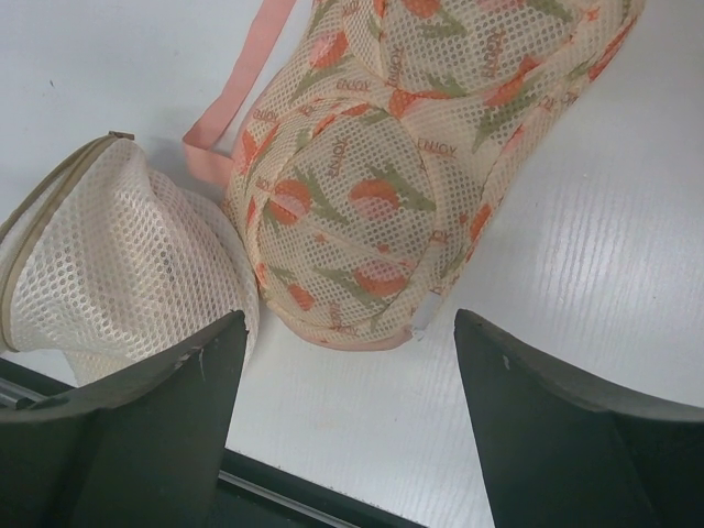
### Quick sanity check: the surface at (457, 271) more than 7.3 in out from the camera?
yes

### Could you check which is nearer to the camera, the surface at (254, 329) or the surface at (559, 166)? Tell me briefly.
Going with the surface at (559, 166).

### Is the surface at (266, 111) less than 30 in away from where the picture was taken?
yes

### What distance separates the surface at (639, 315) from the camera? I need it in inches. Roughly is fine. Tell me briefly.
Maybe 10 in.

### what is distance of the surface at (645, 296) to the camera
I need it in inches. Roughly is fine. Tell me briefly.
I'd estimate 10 in.

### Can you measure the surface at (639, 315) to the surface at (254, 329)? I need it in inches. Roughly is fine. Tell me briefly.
Estimated: 10 in.

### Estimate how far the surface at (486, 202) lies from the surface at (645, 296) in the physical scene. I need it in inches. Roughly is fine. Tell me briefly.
Close to 4 in.

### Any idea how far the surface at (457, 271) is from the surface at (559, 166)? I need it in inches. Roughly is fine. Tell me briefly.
It comes to 3 in.

